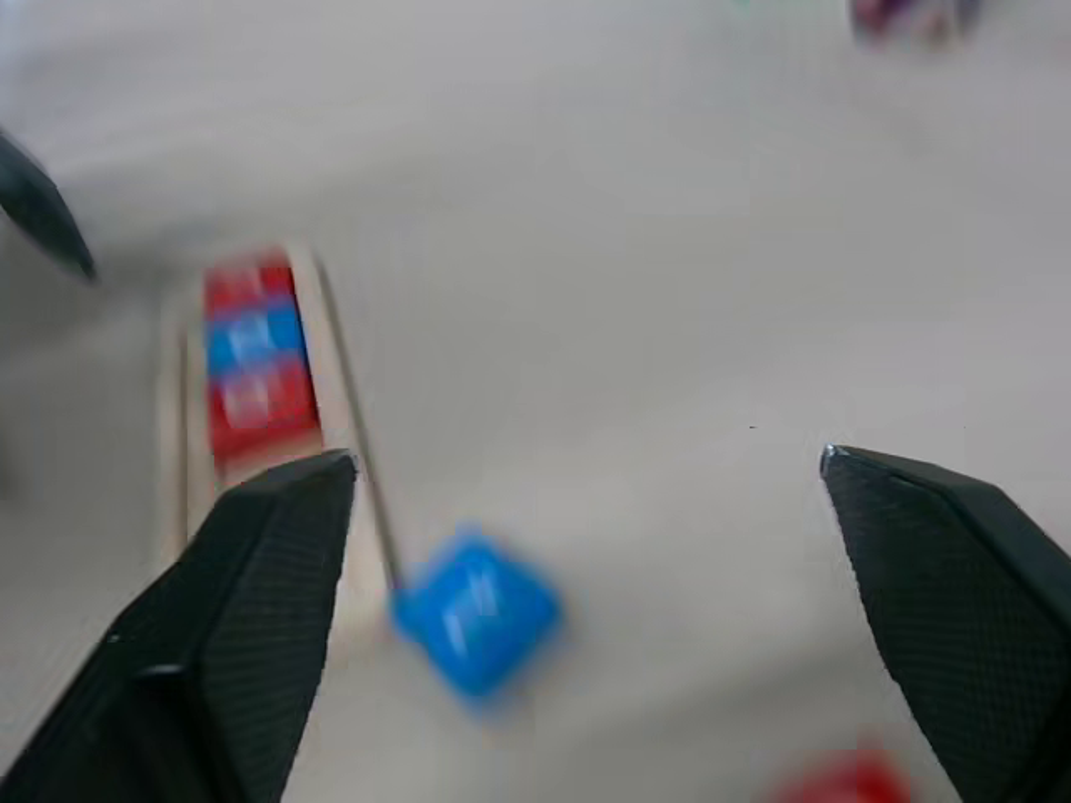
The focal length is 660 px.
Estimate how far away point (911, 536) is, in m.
0.079
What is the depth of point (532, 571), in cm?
14.7
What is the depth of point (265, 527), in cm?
7.0
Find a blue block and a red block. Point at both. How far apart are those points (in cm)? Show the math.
Blue block: pixel (477, 611), depth ~ 14.1 cm
Red block: pixel (261, 409), depth ~ 19.0 cm
Offset in the image plane ~ 7.9 cm
Depth offset = 19.0 - 14.1 = 4.9 cm
Straight-line distance = sqrt(offset in the image plane**2 + depth offset**2) = sqrt(7.9**2 + 4.9**2) = 9.3 cm
